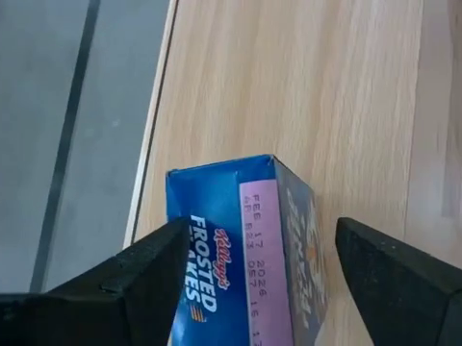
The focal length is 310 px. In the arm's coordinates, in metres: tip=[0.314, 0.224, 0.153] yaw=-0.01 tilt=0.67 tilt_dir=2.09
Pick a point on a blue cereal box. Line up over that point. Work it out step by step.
Blue cereal box: pixel (253, 301)
Spot straight below the gripper: (264, 230)
Error right in the picture ~ -0.002 m
Error up in the picture ~ -0.022 m
Picture right, in the arm's axes = (cos(yaw), sin(yaw)) = (cos(-0.01), sin(-0.01)) = (1.000, -0.010)
Picture up, in the arm's axes = (-sin(yaw), cos(yaw)) = (0.010, 1.000)
Move = error right * picture right + error up * picture up = -0.002 * (1.000, -0.010) + (-0.022) * (0.010, 1.000) = (-0.002, -0.022) m
Goal = tip + move = (0.314, 0.224) + (-0.002, -0.022) = (0.312, 0.202) m
Distance to move = sqrt((-0.002)**2 + (-0.022)**2) = 0.022 m
Already lined up (within 0.02 m)? 0.022 >= 0.02, so no
